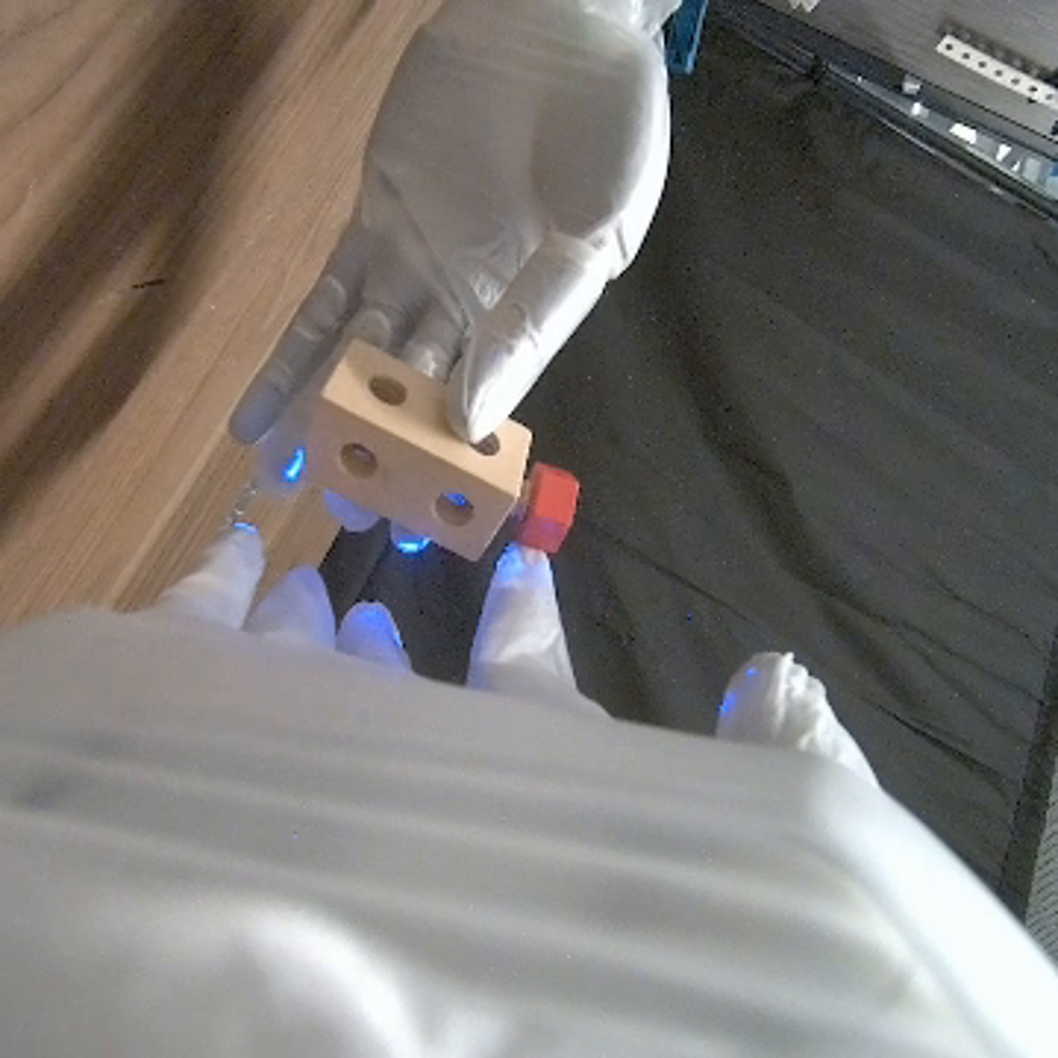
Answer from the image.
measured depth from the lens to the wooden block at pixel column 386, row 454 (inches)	7.9
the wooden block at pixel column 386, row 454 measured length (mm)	66
